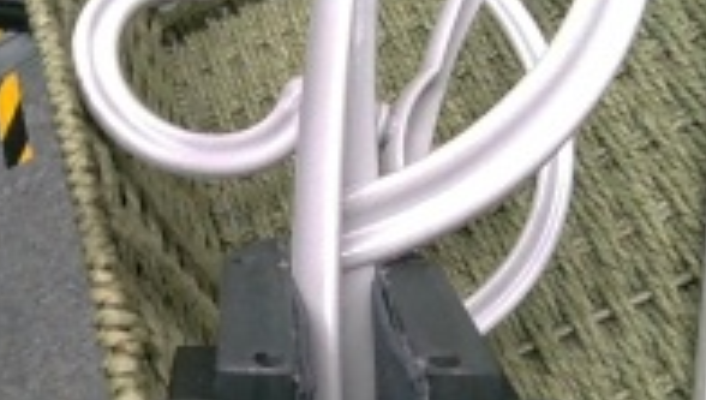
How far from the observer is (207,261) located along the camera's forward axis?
23.7 cm

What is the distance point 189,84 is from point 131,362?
19.0 centimetres

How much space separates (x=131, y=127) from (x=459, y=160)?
0.325 ft

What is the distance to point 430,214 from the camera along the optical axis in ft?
0.315

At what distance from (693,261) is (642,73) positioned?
0.066m

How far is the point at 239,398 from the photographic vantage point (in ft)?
0.246

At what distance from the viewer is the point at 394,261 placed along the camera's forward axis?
10.0cm

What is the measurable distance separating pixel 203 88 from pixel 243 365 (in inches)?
9.60

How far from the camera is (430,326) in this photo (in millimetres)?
85

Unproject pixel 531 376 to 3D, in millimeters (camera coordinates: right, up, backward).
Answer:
(52, -52, -236)

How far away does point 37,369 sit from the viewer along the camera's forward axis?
94.3 cm

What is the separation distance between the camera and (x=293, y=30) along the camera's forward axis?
0.310 meters

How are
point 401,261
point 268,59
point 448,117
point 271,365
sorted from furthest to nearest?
point 268,59 > point 448,117 > point 401,261 > point 271,365

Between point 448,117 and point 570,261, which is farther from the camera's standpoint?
point 448,117

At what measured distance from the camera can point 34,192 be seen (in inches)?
42.20

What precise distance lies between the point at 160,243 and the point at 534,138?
0.118 meters

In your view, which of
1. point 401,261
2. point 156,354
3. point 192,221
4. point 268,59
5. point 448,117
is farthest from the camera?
point 268,59

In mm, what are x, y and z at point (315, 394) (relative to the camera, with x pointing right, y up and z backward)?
(-4, -22, -89)

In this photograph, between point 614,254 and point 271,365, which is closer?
point 271,365

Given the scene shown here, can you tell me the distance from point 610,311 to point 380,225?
163mm

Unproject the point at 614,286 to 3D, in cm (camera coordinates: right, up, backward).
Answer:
(7.6, -2.6, -24.3)

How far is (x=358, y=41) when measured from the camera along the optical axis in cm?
10.0

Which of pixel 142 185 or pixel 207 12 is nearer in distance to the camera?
pixel 142 185
